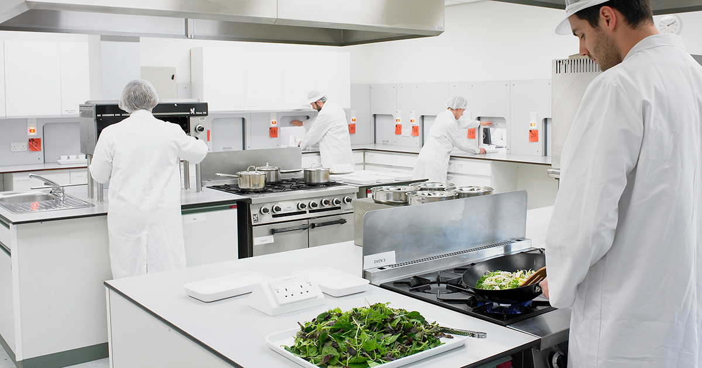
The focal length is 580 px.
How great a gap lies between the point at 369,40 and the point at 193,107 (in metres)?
1.61

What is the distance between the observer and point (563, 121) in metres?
2.60

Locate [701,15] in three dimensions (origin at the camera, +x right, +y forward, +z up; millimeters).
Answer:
(3009, 5020, 1443)

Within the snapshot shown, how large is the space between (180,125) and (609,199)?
132 inches

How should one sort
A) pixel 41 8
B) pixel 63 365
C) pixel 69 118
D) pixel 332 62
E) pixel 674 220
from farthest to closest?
1. pixel 332 62
2. pixel 69 118
3. pixel 63 365
4. pixel 41 8
5. pixel 674 220

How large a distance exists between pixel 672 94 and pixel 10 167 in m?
6.04

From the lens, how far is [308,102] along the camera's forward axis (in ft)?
22.7

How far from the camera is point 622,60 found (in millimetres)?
1395

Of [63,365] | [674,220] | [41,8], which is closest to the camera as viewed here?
[674,220]

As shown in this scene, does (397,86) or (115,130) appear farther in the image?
(397,86)

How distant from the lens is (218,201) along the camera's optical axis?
3.78 meters

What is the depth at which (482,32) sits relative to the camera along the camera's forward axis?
6.92 metres

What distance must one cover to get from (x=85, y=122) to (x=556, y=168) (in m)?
2.89

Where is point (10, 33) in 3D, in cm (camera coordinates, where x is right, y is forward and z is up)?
(-327, 562, 145)

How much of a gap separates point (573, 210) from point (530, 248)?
1.16 metres

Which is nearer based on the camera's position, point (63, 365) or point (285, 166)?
point (63, 365)

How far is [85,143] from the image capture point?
3.78 meters

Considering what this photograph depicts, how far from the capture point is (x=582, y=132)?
52.6 inches

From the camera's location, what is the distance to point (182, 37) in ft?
9.57

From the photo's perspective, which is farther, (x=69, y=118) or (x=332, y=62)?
(x=332, y=62)

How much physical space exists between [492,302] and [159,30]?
209cm

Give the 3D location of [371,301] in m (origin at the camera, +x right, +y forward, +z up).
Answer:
(0.06, 1.80, -0.36)

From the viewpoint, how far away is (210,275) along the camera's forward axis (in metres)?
2.17
